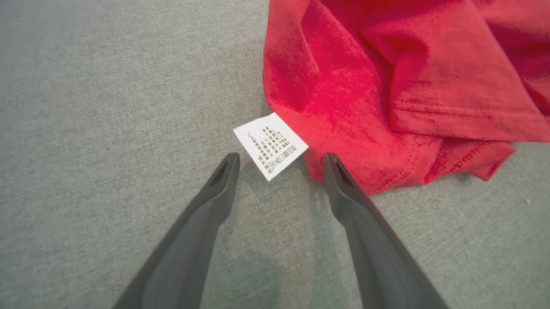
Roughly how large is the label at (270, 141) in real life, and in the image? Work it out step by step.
Real size ≈ 2.8 cm
Edges: (252, 120), (289, 165)
Size in the image = √((289 − 252)² + (165 − 120)²) = 58 px
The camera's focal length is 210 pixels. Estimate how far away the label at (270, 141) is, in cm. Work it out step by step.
Distance = focal length × real size / size in the image = 210 × 2.8 / 58 = 10.1 cm
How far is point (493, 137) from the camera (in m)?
0.117
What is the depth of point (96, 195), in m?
0.109
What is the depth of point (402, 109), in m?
0.116
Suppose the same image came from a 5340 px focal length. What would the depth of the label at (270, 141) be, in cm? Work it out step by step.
Distance = focal length × real size / size in the image = 5340 × 2.8 / 58 = 257.8 cm
